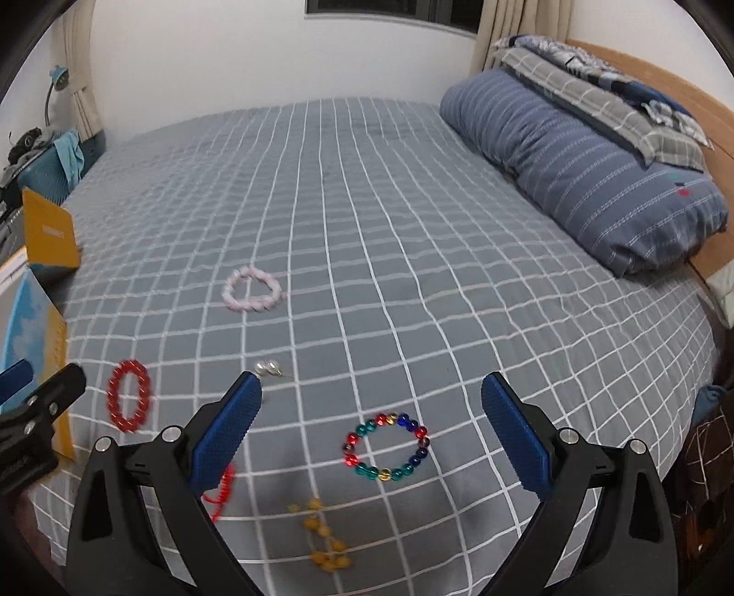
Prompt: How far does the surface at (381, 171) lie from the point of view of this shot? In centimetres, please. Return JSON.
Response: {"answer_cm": 57.5}

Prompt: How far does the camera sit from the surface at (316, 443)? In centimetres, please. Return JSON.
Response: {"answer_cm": 20.0}

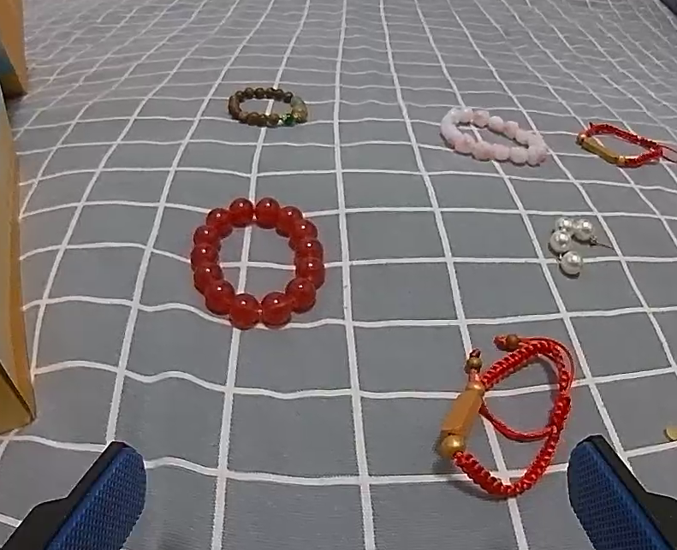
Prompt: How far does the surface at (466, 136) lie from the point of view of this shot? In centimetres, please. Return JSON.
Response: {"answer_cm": 32.4}

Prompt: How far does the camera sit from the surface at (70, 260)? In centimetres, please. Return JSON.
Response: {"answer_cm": 24.1}

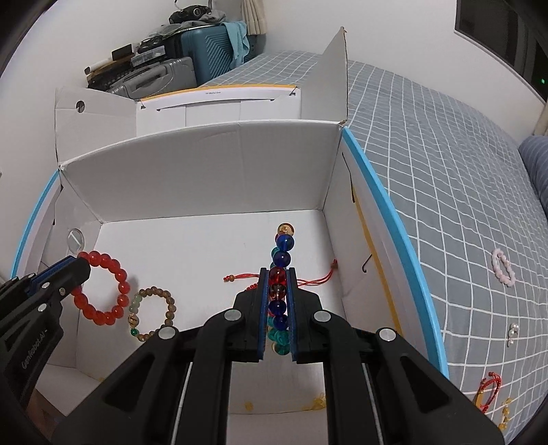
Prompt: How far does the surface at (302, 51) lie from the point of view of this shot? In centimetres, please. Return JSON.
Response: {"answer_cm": 81.7}

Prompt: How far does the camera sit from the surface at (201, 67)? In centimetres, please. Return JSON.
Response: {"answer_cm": 64.0}

